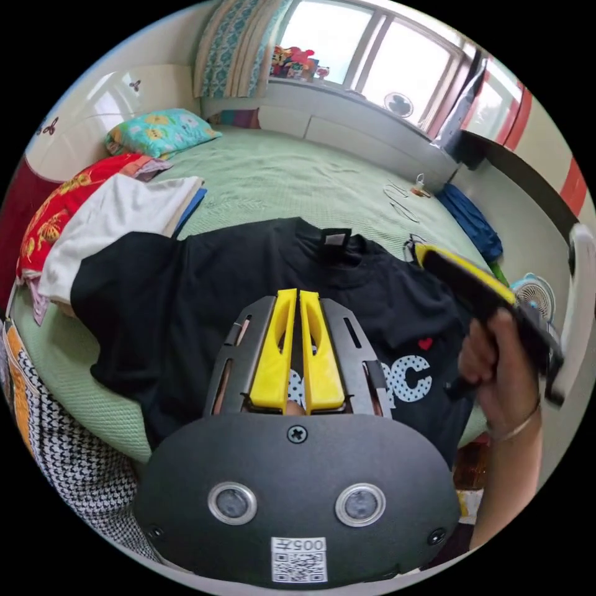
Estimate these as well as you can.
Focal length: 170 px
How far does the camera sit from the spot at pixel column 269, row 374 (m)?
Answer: 0.07 m
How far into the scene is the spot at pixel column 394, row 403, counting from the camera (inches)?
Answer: 9 in
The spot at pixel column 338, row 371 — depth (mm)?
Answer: 74 mm
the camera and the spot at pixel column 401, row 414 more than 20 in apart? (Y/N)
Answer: N
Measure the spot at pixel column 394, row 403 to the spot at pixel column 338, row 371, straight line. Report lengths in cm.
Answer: 26 cm
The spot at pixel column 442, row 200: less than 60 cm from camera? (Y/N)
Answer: N
